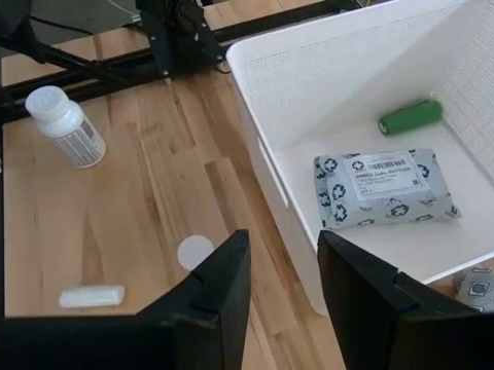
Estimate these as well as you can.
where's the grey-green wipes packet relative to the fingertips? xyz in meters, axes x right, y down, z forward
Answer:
(0.163, -0.014, 0.354)
